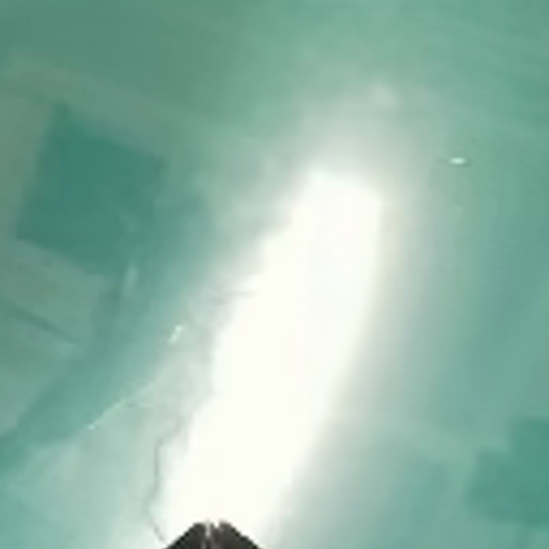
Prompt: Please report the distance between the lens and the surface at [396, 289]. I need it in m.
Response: 0.337 metres

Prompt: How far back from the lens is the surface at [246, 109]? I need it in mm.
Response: 358 millimetres

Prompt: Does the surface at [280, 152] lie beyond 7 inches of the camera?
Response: yes

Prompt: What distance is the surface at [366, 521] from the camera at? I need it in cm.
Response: 33.4 centimetres

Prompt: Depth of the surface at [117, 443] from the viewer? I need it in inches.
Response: 14.3 inches

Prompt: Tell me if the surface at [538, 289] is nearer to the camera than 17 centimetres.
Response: no

